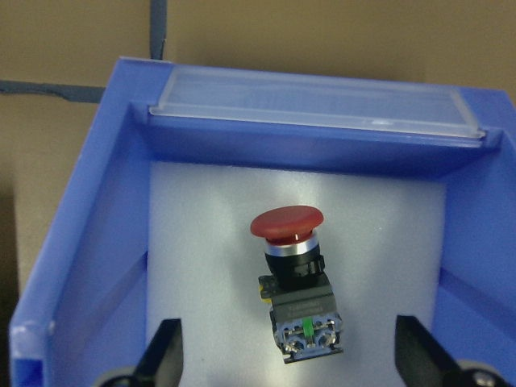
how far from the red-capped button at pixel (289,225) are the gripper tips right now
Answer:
It's 5.1 centimeters.
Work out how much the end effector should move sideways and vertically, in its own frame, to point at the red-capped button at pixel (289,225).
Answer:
You'd move 0.3 centimeters to the right and 3.8 centimeters up.
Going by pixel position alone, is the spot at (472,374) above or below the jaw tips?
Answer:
In the picture, the spot at (472,374) is below the jaw tips.
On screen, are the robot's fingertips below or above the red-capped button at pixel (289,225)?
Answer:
In the frame, the robot's fingertips are below the red-capped button at pixel (289,225).
